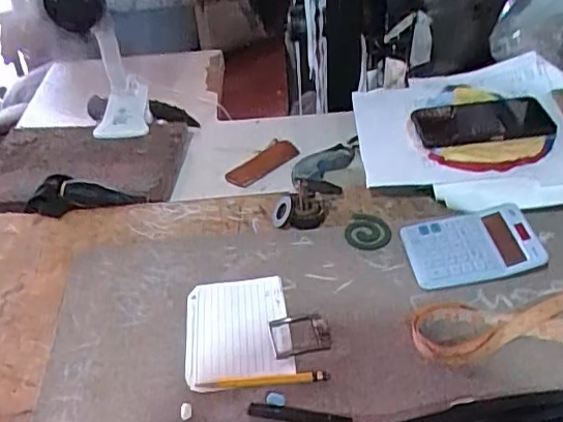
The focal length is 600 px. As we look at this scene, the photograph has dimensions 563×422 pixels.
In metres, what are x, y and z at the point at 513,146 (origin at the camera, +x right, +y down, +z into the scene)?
(0.288, -0.080, 0.746)

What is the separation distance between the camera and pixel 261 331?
0.604m

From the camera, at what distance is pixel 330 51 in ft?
3.397

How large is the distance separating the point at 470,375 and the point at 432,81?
0.501 metres

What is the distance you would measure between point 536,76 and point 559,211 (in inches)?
8.70

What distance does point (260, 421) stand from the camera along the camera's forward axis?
0.524m

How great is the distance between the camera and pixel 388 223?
727 millimetres

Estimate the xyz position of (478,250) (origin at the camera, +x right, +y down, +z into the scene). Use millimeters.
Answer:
(209, 42, 637)

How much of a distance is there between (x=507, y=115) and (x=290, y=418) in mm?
679

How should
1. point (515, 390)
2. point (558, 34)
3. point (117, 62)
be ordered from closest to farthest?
point (515, 390) → point (558, 34) → point (117, 62)

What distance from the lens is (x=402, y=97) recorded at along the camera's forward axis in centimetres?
89.1

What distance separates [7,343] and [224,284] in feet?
0.750

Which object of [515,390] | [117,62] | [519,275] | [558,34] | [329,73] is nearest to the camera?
[515,390]

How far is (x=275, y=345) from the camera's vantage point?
589mm

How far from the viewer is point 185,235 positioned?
0.727 m

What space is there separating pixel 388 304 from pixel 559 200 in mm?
253

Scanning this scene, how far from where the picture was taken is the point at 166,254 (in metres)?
0.695

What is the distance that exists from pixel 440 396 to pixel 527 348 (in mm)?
104

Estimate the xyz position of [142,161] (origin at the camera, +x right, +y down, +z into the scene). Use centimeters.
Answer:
(-20.2, -7.1, 87.4)

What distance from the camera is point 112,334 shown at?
0.611 meters

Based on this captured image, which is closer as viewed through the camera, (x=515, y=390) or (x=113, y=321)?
(x=515, y=390)

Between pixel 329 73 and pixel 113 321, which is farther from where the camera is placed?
pixel 329 73

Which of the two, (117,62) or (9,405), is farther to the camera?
(117,62)
